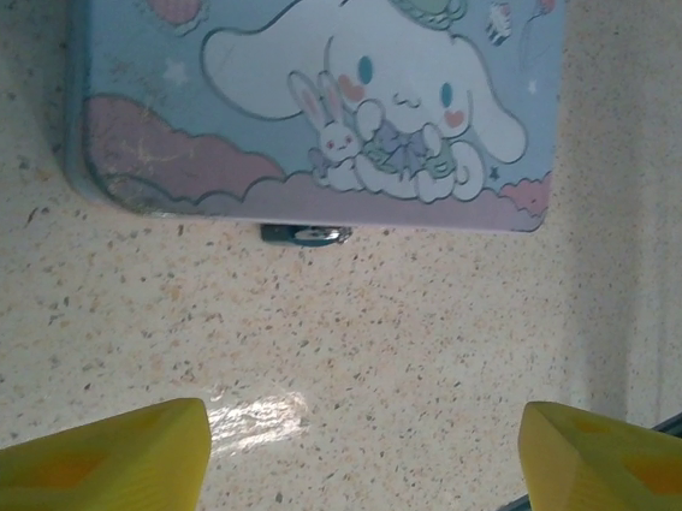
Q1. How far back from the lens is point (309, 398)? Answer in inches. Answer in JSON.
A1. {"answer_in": 9}

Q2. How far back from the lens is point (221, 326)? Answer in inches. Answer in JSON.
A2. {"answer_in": 8}

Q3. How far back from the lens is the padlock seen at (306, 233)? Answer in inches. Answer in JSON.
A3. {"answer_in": 8}

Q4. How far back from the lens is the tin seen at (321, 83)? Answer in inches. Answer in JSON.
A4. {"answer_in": 5}

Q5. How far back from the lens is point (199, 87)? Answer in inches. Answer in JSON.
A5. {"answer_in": 4}

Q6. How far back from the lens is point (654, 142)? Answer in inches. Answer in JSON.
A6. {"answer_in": 16}

